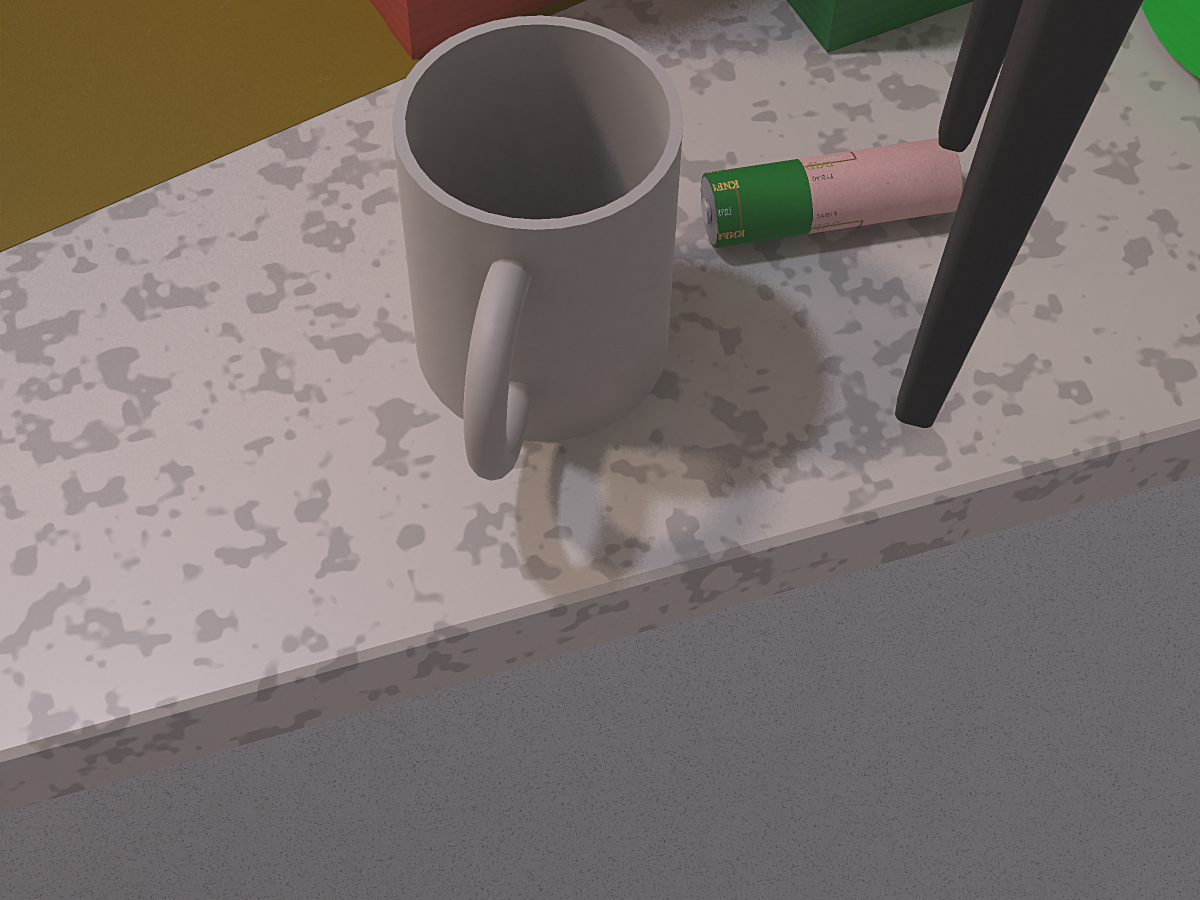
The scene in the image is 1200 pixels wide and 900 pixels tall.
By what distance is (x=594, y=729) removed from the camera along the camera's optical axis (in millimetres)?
1425

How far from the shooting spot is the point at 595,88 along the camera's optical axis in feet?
1.579

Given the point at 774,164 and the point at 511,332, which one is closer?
the point at 511,332

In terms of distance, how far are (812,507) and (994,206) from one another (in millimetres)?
255

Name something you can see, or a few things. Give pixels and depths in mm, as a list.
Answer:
- battery (830,192): 526 mm

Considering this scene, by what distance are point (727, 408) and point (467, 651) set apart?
0.095m

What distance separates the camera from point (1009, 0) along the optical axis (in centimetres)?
30.4

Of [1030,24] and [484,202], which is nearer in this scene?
[1030,24]

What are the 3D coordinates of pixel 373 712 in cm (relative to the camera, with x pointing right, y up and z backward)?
(-16.9, -19.5, -143.1)

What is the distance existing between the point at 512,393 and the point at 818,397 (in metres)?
0.086

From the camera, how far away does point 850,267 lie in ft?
1.758

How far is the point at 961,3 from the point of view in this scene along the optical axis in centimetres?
59.3

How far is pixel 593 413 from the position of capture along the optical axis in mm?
496

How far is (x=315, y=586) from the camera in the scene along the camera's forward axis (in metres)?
0.477

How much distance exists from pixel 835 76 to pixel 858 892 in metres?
0.896

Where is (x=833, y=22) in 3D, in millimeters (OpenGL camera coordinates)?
(69, 127, -571)

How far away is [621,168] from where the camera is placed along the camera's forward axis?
49.9cm

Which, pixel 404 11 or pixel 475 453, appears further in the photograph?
pixel 404 11
